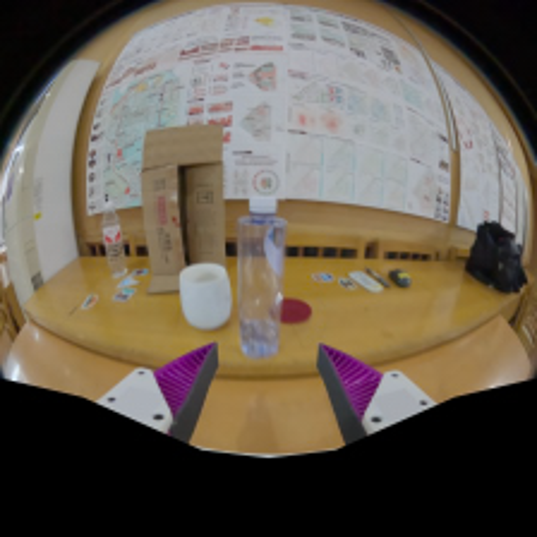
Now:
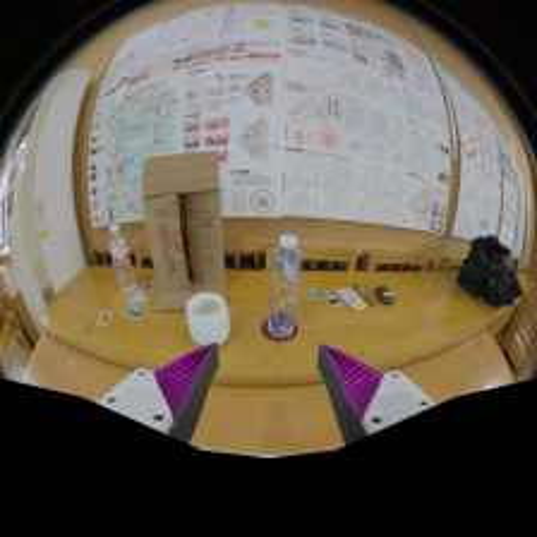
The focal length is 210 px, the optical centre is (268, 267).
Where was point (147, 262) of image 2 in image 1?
[142, 250]
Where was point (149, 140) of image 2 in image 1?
[151, 124]
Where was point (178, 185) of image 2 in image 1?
[179, 157]
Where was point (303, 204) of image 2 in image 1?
[308, 187]
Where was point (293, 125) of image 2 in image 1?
[296, 109]
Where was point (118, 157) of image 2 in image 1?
[119, 142]
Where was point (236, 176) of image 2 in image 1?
[238, 156]
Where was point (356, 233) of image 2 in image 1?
[363, 219]
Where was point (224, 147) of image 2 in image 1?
[226, 129]
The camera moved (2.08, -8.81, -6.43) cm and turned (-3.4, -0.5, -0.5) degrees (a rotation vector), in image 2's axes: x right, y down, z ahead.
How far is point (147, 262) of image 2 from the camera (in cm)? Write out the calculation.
In image 1: (142, 250)
Lens distortion: too large to triangulate
Depth: about 77.2 cm
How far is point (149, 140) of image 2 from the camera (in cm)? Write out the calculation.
In image 1: (151, 124)
Lens distortion: too large to triangulate
Depth: about 56.8 cm
